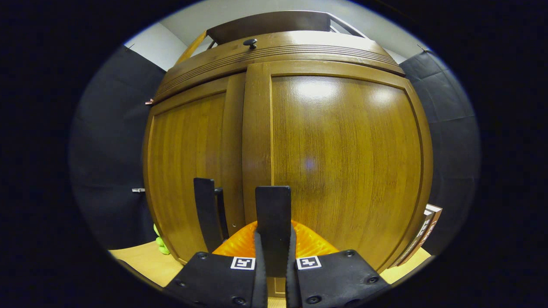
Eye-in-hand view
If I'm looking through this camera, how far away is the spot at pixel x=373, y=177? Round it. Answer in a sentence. Relative to the camera, the spot at pixel x=373, y=177 sits at a depth of 12 cm.
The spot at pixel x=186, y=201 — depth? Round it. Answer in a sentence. The range from the camera to the spot at pixel x=186, y=201 is 18 cm.
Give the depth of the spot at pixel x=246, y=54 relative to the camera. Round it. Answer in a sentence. The spot at pixel x=246, y=54 is at a depth of 19 cm.
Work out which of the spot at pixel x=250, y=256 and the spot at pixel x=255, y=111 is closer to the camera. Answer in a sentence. Between the spot at pixel x=250, y=256 and the spot at pixel x=255, y=111, the one more in the foreground is the spot at pixel x=250, y=256.
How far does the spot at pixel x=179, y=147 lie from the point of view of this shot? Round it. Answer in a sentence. From the look of it, the spot at pixel x=179, y=147 is 19 cm from the camera.
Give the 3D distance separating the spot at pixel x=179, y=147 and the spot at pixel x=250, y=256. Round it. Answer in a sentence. The direct distance between the spot at pixel x=179, y=147 and the spot at pixel x=250, y=256 works out to 21 cm.
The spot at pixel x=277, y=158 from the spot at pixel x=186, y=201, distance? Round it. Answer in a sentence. A string stretched from the spot at pixel x=277, y=158 to the spot at pixel x=186, y=201 would measure 17 cm.
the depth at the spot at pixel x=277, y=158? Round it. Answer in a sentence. From the look of it, the spot at pixel x=277, y=158 is 15 cm from the camera.
